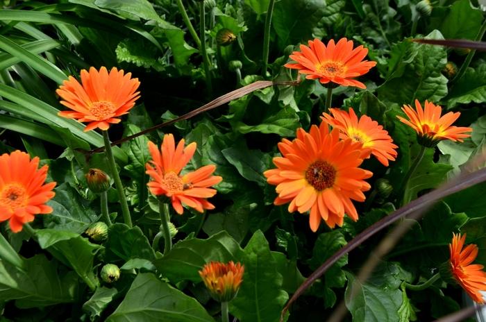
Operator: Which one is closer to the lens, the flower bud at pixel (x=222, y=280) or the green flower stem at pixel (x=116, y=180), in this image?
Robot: the flower bud
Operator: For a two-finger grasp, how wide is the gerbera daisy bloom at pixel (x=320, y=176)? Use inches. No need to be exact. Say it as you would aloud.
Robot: three inches
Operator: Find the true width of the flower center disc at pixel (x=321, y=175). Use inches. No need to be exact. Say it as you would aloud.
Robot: one inch
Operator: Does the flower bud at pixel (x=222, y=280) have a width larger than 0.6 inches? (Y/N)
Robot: Y
